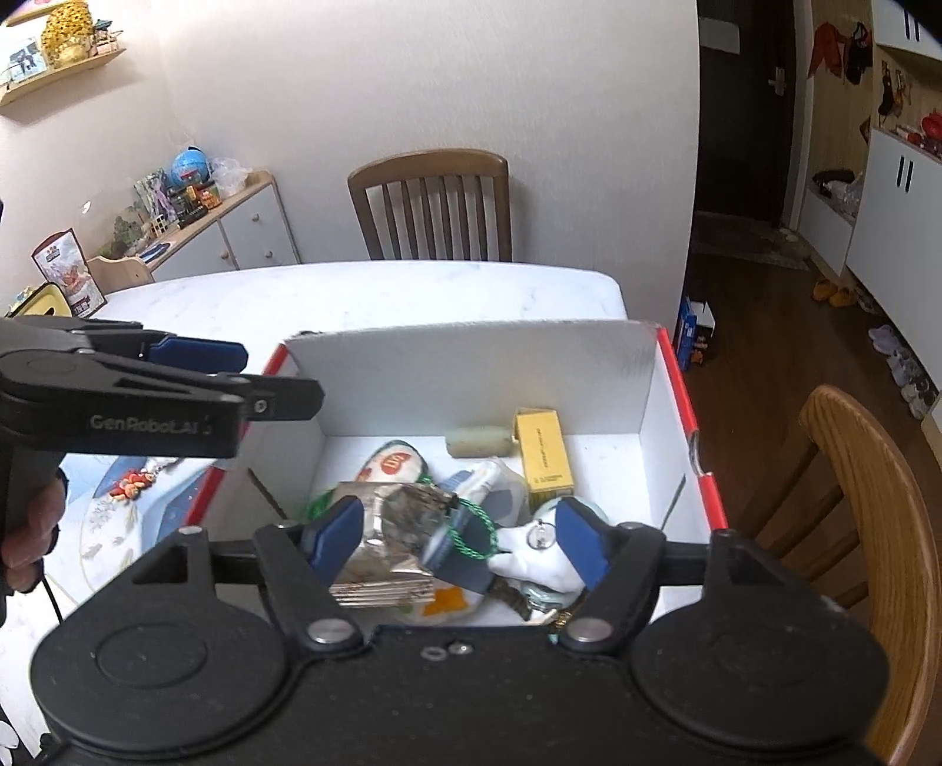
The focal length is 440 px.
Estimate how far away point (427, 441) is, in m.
0.37
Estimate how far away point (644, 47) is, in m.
0.76
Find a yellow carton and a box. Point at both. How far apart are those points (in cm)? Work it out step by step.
Yellow carton: pixel (537, 429), depth ≈ 32.1 cm
Box: pixel (610, 376), depth ≈ 30.7 cm
Offset in the image plane ≈ 6.5 cm
Depth offset = 32.1 - 30.7 = 1.4 cm
Straight-line distance = √(offset in the image plane² + depth offset²) = √(6.5² + 1.4²) = 6.6 cm
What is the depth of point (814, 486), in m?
0.99
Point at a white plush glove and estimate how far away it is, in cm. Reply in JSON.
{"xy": [547, 567], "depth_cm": 22.1}
